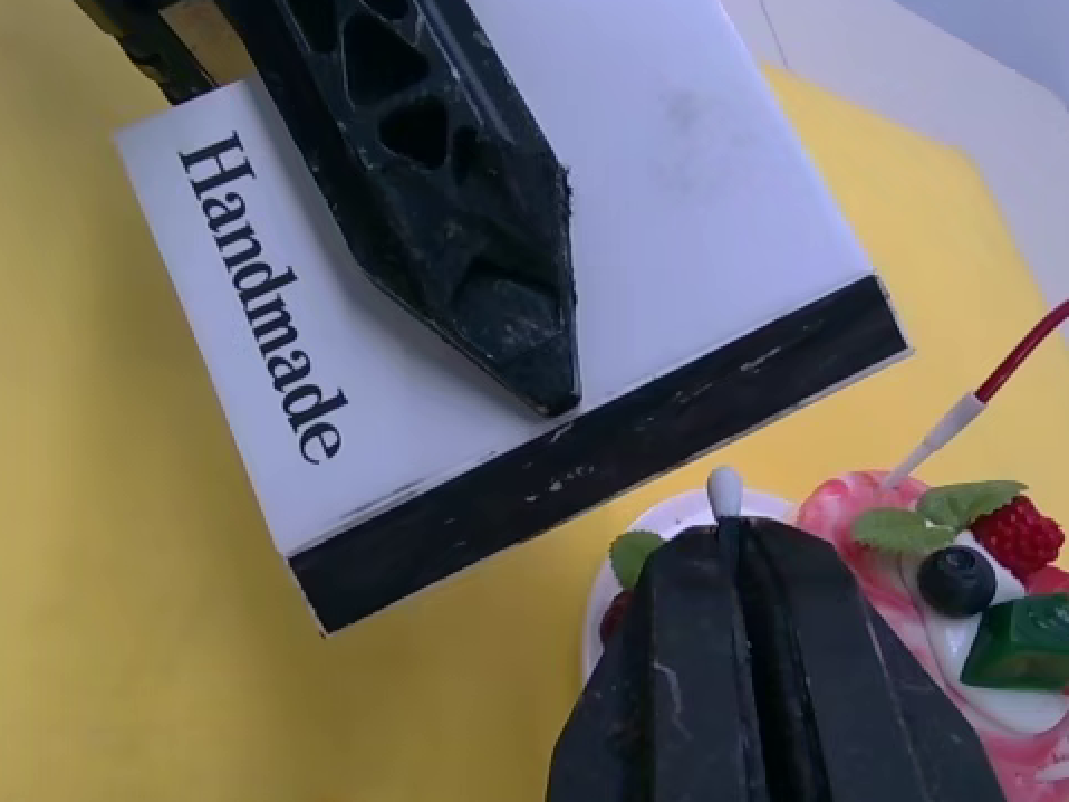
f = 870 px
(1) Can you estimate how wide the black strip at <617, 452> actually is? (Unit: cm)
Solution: Approx. 1.1 cm
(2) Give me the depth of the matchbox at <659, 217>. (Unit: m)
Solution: Approx. 0.113 m
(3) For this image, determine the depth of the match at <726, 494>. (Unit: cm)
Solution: Approx. 11.0 cm
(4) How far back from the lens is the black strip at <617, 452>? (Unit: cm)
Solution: Approx. 11.0 cm
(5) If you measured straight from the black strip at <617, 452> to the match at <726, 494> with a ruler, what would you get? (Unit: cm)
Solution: Approx. 1.5 cm
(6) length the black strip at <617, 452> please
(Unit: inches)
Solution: Approx. 3.2 in
